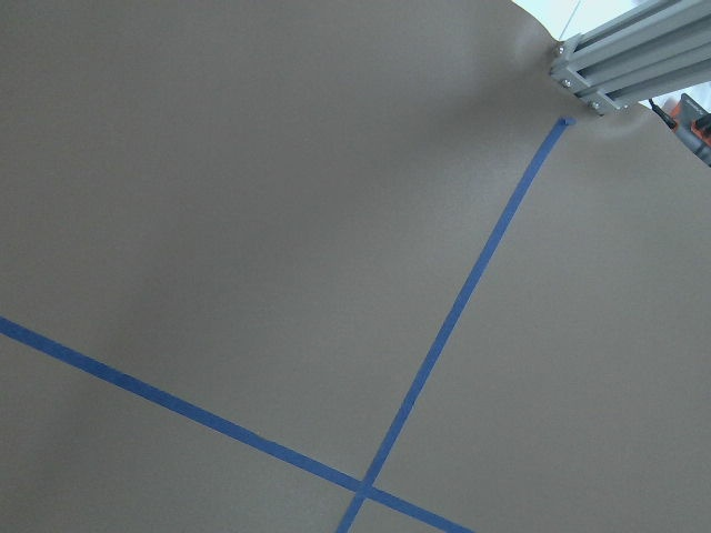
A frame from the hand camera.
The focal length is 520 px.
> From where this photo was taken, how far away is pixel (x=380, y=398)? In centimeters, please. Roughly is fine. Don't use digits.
Forty-two centimetres
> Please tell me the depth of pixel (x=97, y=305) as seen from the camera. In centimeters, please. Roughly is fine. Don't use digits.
Thirty-six centimetres
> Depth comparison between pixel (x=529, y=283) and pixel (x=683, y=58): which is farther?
Pixel (x=529, y=283)
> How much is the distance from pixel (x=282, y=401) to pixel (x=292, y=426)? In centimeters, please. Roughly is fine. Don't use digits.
Two centimetres
